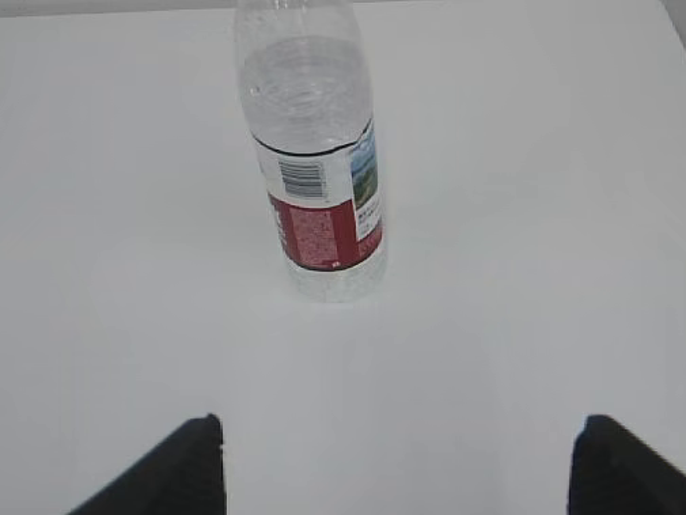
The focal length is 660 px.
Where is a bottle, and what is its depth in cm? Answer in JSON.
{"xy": [302, 65], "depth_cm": 29.6}
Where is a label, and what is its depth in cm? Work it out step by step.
Location: (325, 199)
Opposite edges: (273, 210), (377, 191)
Apparent size = sqrt((377 - 273)^2 + (210 - 191)^2) = 106 px
Real size: about 5.8 cm
Depth = focal length * real size / apparent size = 660 * 5.8 / 106 = 36.1 cm
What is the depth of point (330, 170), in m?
0.331
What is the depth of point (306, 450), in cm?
36.1
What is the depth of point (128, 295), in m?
0.428
